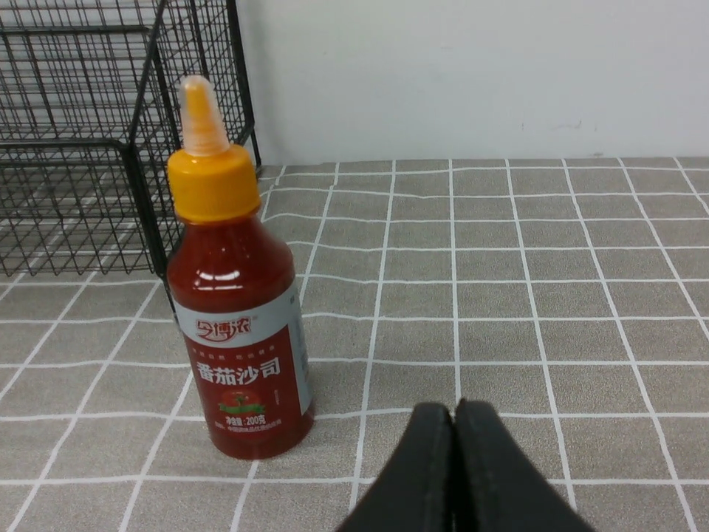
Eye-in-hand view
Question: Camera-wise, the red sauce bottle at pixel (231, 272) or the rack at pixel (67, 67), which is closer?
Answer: The red sauce bottle is nearer the lens.

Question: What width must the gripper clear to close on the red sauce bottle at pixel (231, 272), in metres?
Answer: It measures about 0.051 metres.

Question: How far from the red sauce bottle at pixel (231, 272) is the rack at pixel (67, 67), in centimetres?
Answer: 38.6 centimetres

